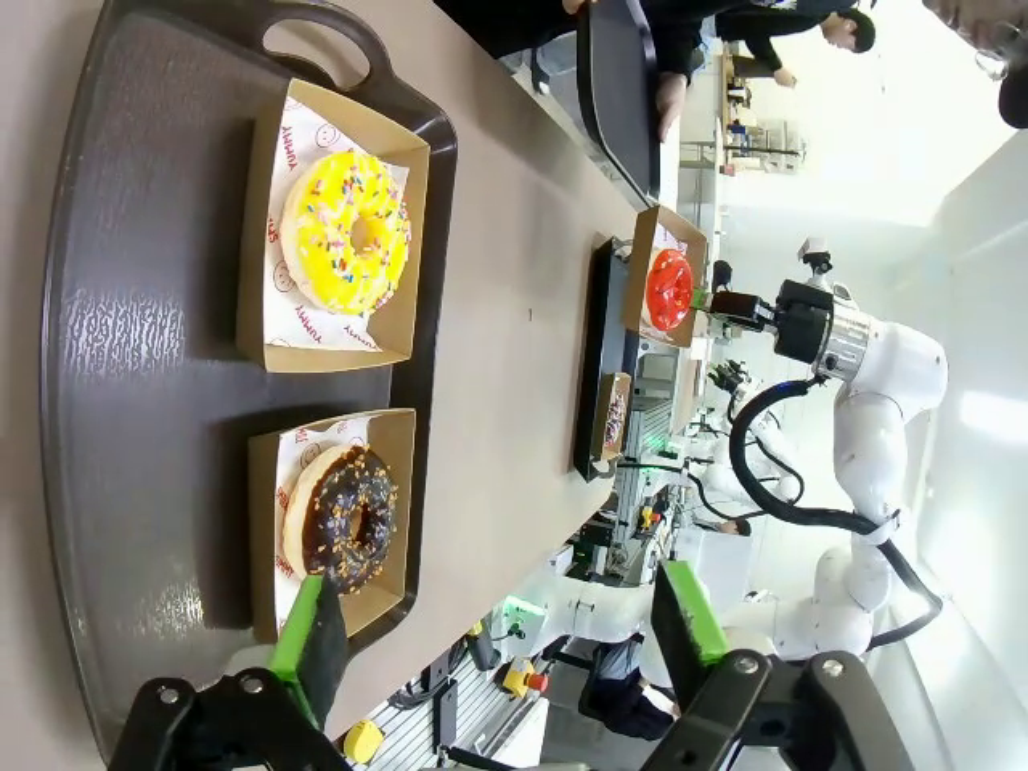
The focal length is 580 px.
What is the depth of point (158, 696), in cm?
7.7
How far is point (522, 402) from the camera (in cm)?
67.2
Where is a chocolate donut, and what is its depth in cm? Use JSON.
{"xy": [341, 514], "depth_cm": 32.7}
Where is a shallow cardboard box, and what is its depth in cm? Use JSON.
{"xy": [615, 384], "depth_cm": 91.9}
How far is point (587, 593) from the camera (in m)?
1.080
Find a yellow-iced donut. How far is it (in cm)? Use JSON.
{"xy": [344, 217], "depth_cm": 28.9}
